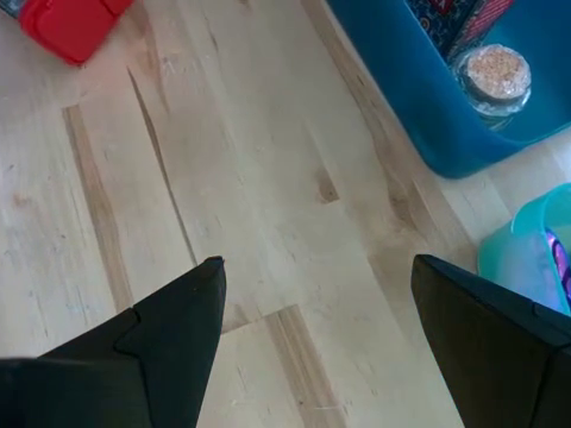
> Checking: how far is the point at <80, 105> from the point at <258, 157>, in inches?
4.4 inches
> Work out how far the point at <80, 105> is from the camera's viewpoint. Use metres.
0.230 metres
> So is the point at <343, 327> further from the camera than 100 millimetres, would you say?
Yep
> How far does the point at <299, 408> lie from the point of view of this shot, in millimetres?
189 millimetres
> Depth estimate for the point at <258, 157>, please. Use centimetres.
22.4 centimetres
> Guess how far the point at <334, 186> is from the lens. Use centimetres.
22.1 centimetres
